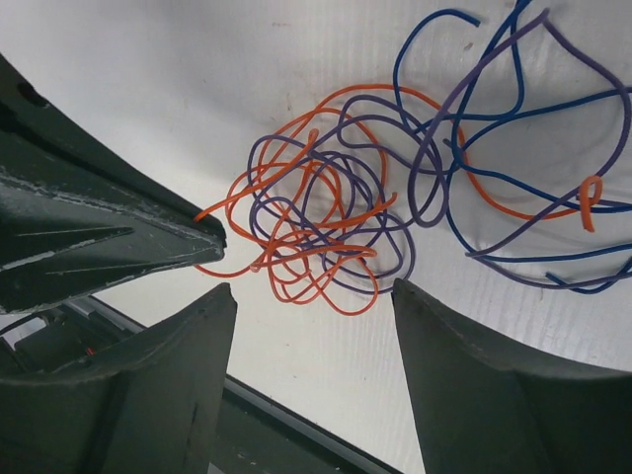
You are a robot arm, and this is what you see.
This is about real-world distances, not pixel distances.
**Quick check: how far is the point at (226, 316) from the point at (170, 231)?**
1.5 in

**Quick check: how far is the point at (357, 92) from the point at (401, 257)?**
3.1 in

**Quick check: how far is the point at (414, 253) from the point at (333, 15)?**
4.3 in

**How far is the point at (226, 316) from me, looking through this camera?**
5.3 in

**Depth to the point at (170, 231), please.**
5.5 in

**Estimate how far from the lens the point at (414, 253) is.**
7.2 in

